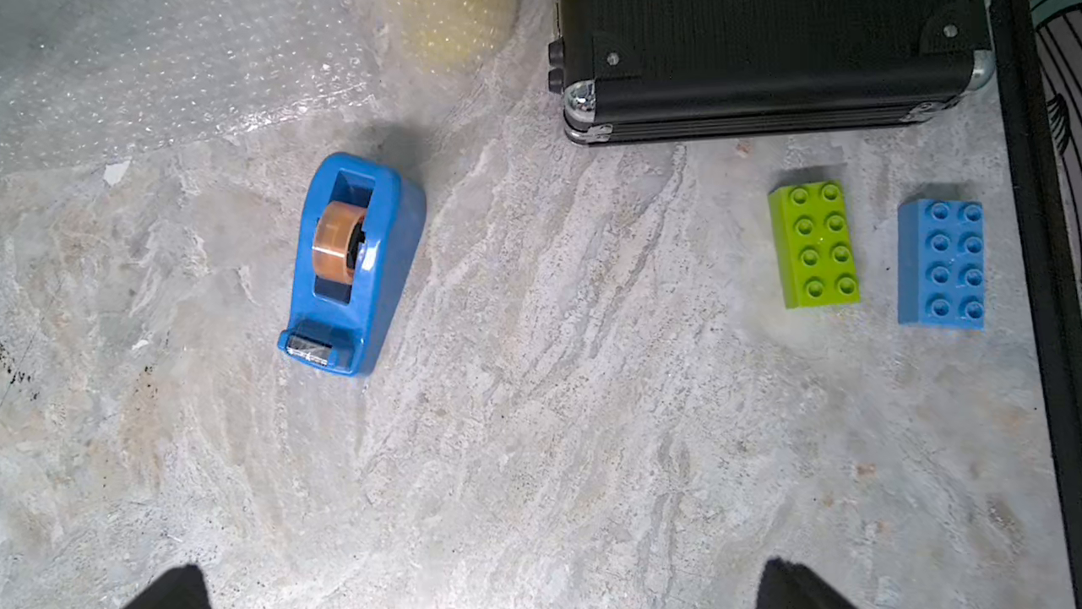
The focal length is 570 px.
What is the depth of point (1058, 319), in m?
0.335
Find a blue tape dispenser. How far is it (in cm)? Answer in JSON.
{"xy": [352, 263], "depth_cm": 32.0}
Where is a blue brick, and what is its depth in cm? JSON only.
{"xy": [941, 263], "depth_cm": 30.7}
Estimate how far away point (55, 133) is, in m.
0.397
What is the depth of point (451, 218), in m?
0.360
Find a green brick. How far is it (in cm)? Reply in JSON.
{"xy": [812, 244], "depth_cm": 31.8}
